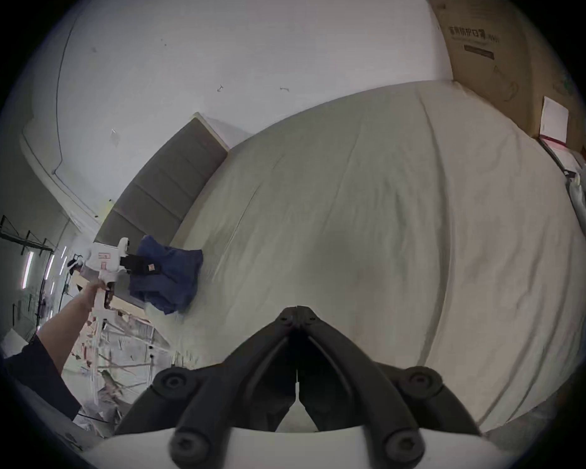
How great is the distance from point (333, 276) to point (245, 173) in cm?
58.3

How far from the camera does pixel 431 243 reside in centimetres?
21.2

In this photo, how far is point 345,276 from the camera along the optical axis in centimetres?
25.9

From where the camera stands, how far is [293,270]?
31.3 cm

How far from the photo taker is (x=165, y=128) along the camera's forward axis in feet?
3.40

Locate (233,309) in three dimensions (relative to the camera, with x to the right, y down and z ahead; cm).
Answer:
(-12.3, 15.4, 33.3)

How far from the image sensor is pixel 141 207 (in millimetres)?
635

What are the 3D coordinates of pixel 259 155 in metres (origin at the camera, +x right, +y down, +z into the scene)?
(-0.149, -0.349, 0.730)

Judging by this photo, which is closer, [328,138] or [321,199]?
[321,199]

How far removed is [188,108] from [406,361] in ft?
5.04

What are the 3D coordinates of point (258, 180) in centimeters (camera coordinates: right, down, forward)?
(-11.5, -18.1, 57.8)

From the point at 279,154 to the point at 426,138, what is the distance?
491 millimetres

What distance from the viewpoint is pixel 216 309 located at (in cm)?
35.5

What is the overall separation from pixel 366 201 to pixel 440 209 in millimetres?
137

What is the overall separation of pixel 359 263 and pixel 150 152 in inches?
78.60

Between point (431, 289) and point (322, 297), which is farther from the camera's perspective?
point (322, 297)

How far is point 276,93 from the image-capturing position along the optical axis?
0.80 meters

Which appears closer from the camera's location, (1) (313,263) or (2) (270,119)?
(1) (313,263)

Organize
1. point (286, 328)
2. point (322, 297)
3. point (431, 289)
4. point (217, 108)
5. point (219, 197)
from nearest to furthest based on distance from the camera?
point (286, 328), point (431, 289), point (322, 297), point (219, 197), point (217, 108)

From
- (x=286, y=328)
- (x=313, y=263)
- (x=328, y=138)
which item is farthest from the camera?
(x=328, y=138)

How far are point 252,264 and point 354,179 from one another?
0.943 ft

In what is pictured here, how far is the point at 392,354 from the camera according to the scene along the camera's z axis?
166mm

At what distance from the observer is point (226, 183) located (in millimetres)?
746
